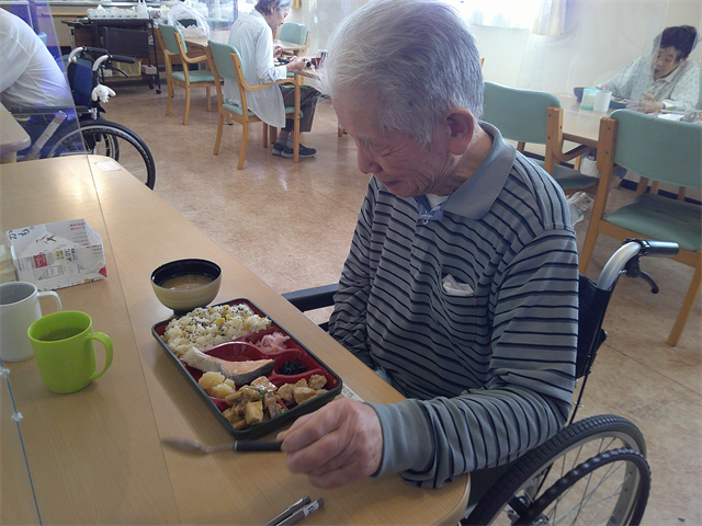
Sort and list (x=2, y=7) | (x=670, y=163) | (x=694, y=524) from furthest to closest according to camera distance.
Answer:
(x=670, y=163) → (x=694, y=524) → (x=2, y=7)

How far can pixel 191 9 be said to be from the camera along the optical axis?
6.39 metres

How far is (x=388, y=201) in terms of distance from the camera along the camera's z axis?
104 centimetres

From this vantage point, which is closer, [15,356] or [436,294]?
[15,356]

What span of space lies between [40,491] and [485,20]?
17.9 ft

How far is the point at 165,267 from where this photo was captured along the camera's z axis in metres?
0.91

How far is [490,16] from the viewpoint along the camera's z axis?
4.98 meters

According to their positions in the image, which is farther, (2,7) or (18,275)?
(2,7)

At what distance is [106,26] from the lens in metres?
6.29

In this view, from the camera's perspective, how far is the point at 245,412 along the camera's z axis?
2.19ft

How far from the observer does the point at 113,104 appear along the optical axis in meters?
5.96

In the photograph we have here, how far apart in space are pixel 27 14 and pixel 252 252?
173 centimetres

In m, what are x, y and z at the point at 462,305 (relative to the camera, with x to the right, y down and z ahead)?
(0.18, 0.07, 0.85)

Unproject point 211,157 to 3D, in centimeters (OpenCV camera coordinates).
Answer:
(-119, -90, 439)

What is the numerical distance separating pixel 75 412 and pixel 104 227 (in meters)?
0.56

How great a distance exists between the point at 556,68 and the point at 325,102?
13.9 ft

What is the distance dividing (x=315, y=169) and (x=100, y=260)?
341cm

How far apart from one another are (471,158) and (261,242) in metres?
2.22

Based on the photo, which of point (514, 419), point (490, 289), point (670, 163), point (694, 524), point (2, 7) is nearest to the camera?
point (514, 419)

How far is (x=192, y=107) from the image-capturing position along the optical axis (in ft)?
20.0

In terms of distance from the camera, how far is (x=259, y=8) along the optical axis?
416cm

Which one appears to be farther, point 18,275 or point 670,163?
point 670,163

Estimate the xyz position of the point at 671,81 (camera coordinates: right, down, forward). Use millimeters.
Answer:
(2214, -1252, 3559)
